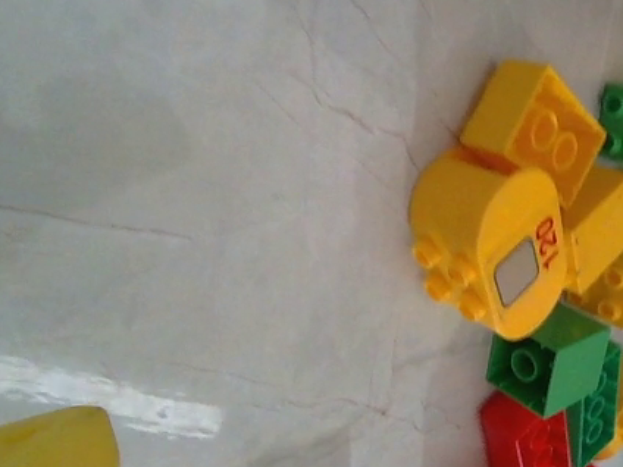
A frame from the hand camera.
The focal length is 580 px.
To avoid the yellow brick at (528, 121), the gripper should sidestep left.
The vertical direction in the image that takes the gripper toward the yellow brick at (528, 121) is up.
The gripper lines up with the green block at (550, 369) by moving to the right.
